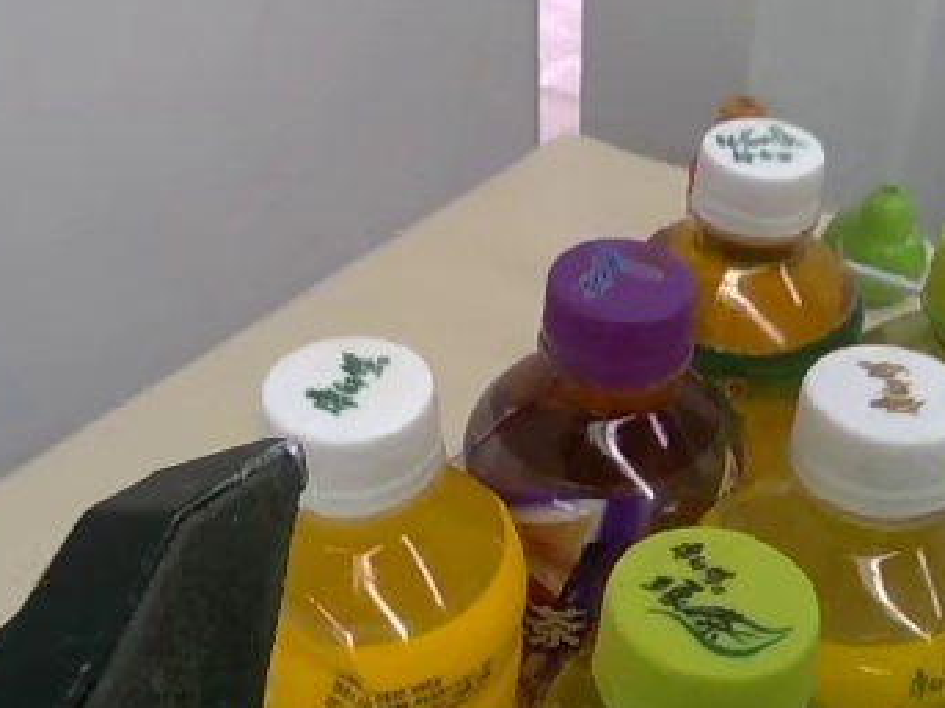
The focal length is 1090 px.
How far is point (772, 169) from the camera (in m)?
0.25
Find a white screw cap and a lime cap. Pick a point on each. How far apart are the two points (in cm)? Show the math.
White screw cap: pixel (354, 400), depth ~ 18.0 cm
Lime cap: pixel (703, 657), depth ~ 14.2 cm
Offset across the image ~ 6.3 cm
Depth offset = 18.0 - 14.2 = 3.8 cm
Total distance = sqrt(offset across the image**2 + depth offset**2) = sqrt(6.3**2 + 3.8**2) = 7.4 cm
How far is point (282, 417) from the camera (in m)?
0.18
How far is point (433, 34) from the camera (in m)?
0.95
